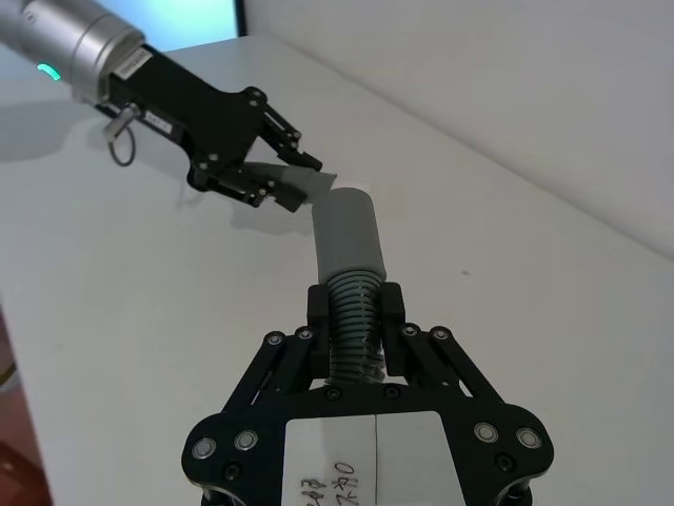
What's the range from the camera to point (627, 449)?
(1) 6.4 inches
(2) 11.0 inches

(2)

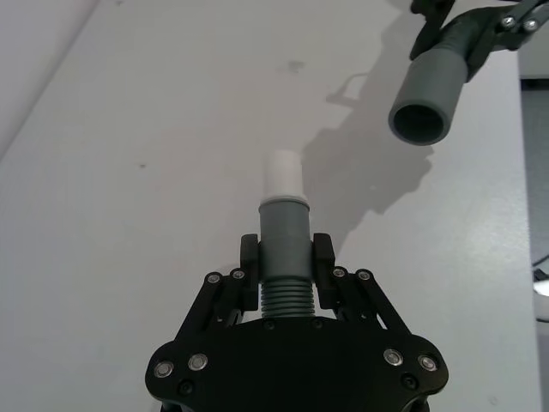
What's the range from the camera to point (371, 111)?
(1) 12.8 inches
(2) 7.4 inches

(1)

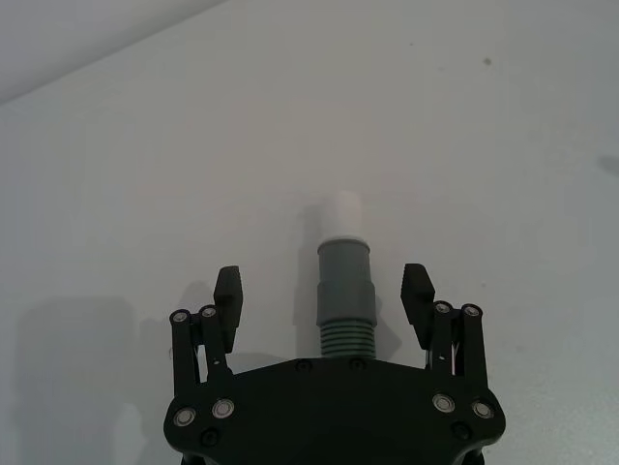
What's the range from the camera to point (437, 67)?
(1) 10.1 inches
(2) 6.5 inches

(1)

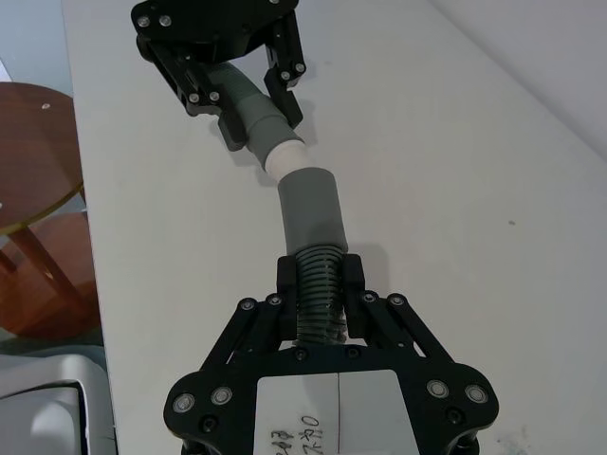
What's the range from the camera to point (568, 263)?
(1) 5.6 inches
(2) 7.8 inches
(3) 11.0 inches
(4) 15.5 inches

(3)

